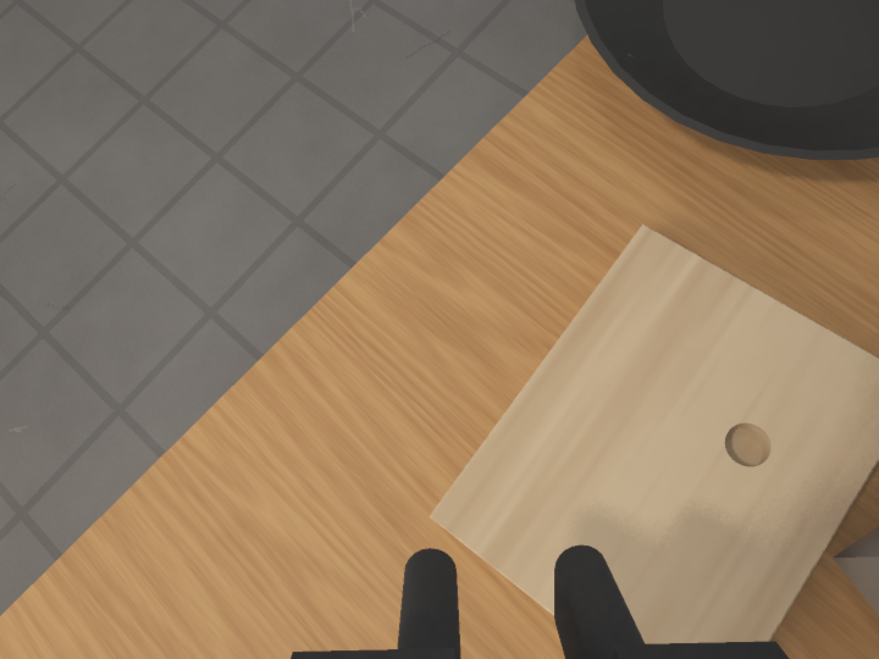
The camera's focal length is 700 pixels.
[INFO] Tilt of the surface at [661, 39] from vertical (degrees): 61 degrees
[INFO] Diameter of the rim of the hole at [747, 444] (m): 0.01 m
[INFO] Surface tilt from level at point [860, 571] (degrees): 90 degrees
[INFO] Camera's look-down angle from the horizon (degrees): 70 degrees
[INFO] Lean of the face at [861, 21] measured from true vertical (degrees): 90 degrees
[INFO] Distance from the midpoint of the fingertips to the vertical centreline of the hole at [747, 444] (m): 0.07 m
